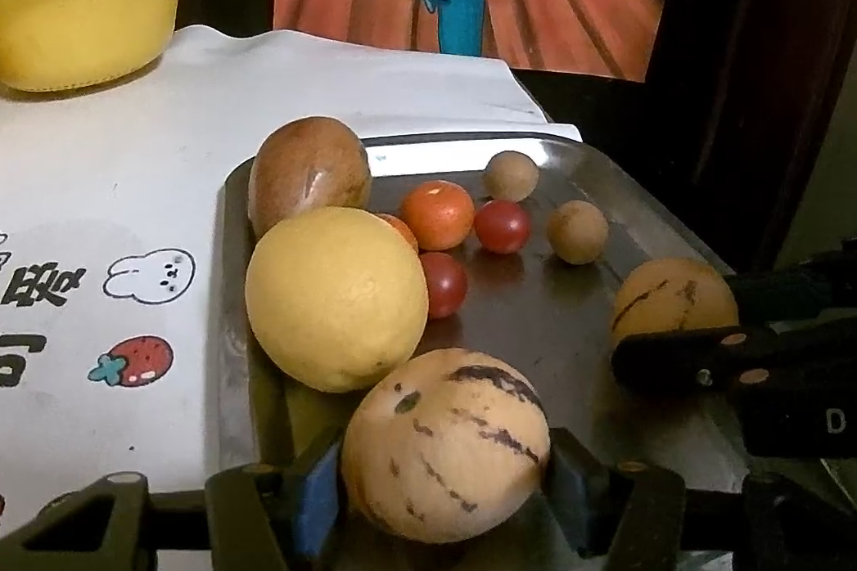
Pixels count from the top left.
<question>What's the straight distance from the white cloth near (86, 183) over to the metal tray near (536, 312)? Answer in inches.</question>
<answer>It's about 9.9 in.</answer>
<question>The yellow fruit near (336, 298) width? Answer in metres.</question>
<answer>Around 0.054 m, I'd say.</answer>
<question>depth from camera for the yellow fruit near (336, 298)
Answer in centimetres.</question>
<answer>Maybe 16.7 cm.</answer>
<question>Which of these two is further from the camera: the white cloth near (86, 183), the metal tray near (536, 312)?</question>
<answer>The white cloth sits farther back.</answer>
